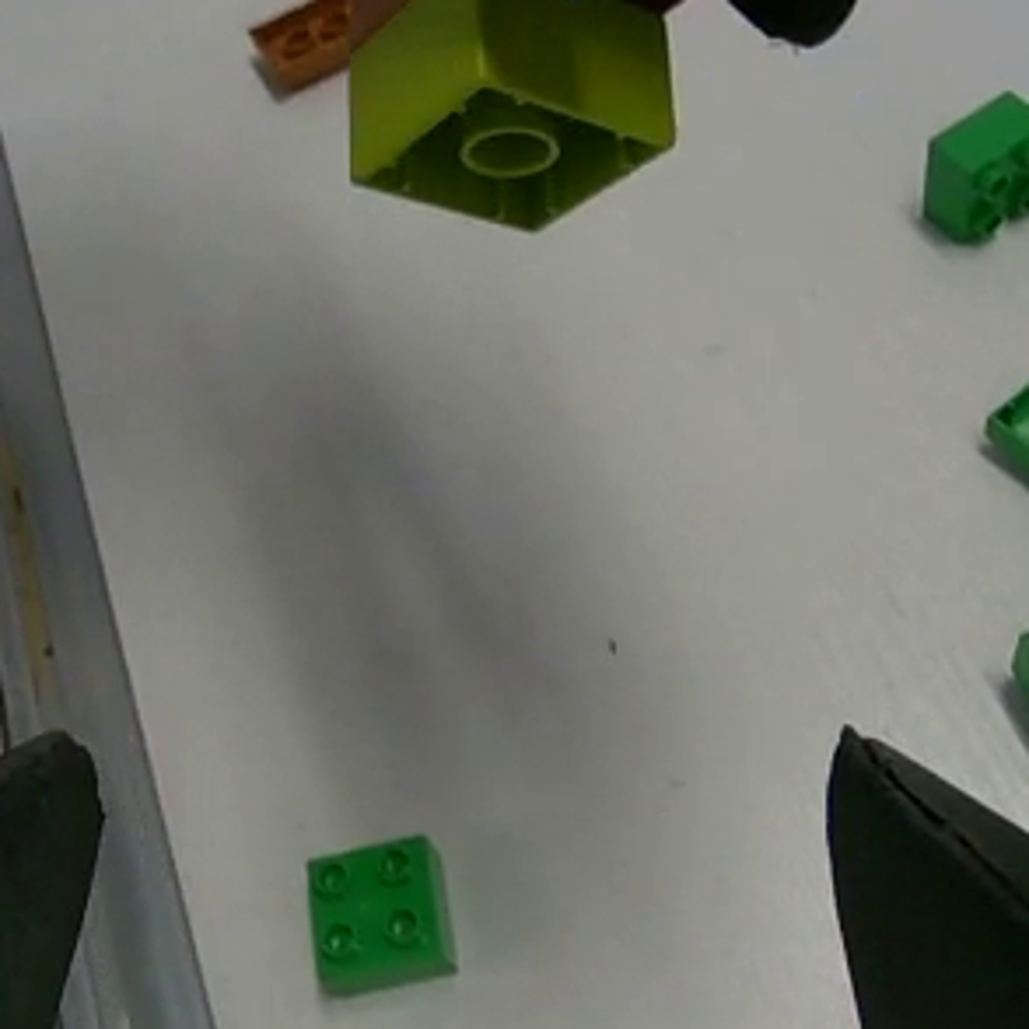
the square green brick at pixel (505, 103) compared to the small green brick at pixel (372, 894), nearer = the square green brick
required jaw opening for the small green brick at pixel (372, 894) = 32 mm
